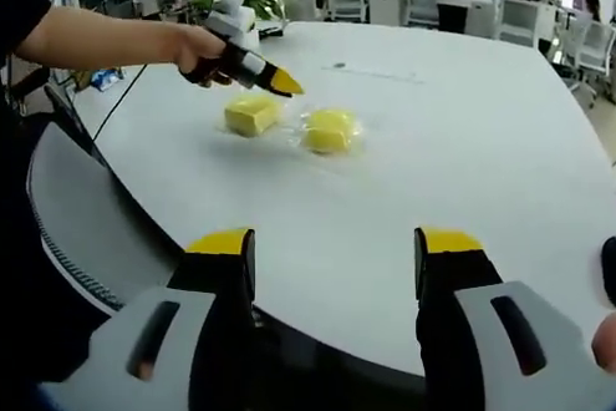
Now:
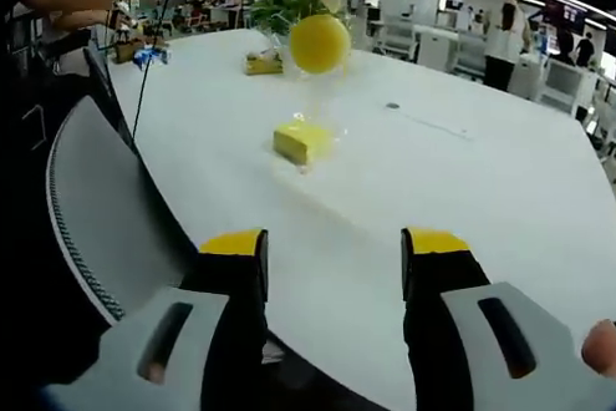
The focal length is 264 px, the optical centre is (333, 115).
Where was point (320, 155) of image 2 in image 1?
[268, 123]
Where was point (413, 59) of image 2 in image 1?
[366, 20]
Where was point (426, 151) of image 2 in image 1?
[374, 98]
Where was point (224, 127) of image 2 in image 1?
[180, 120]
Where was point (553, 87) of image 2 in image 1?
[510, 24]
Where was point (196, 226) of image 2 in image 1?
[164, 212]
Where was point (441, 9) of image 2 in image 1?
out of view
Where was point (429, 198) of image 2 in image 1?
[381, 141]
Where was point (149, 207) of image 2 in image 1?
[124, 207]
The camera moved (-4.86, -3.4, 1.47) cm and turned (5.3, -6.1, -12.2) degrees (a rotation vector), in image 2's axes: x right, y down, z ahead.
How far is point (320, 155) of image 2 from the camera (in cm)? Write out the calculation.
Same point in image 1: (268, 123)
Lens distortion: small
Without the rotation = (268, 123) rotated by (-5.3, 6.1, 12.2) degrees = (294, 136)
Parallax in x = 294 - 320 = -26 px
Pixels from centre = 294 - 333 = -39 px
Depth = (focal length · move right - pixels from centre · move ahead) / parallax = (264 · (-4.86) - (-39) · 1.47) / (-26) = (-1283.04 - (-57.33)) / (-26) = -1225.71 / (-26) = 47.1 cm
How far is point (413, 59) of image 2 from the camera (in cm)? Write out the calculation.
Same point in image 1: (366, 20)
Lens distortion: small
Without the rotation = (366, 20) rotated by (-5.3, 6.1, 12.2) degrees = (410, 57)
Parallax in x = 410 - 413 = -3 px, too small to triangulate
Depth by eye ≈ 333.2 cm
